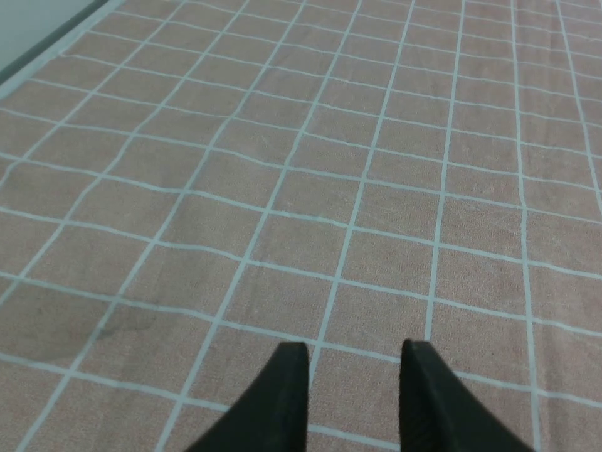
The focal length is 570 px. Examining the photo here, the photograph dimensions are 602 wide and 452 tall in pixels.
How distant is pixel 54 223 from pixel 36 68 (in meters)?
0.164

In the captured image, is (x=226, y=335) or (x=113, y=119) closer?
(x=226, y=335)

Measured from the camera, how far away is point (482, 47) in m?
0.472

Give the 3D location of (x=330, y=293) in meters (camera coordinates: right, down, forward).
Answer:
(0.014, 0.032, 0.269)

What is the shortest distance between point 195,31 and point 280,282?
0.265m

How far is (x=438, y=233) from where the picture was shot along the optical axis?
30.4 centimetres

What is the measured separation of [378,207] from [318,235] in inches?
1.65

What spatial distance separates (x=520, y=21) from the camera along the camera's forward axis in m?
0.516

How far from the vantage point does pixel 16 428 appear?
0.213m

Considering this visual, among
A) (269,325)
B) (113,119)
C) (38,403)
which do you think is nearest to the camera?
(38,403)

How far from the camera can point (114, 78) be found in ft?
1.301

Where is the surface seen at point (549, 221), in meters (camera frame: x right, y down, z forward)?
(0.143, -0.003, 0.319)

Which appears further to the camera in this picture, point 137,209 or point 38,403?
point 137,209

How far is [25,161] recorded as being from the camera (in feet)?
1.069

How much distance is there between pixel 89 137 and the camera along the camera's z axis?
0.346m

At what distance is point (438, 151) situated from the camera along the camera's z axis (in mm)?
359

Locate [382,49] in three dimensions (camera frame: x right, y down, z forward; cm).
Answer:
(6.5, -14.1, 45.5)

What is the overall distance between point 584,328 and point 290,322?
0.461 ft

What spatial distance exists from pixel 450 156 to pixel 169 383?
0.222m

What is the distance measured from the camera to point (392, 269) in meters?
0.283

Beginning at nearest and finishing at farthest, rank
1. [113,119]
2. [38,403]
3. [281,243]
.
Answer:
[38,403]
[281,243]
[113,119]

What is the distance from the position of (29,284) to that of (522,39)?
43.3 cm

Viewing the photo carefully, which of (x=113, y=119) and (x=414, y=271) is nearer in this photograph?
(x=414, y=271)
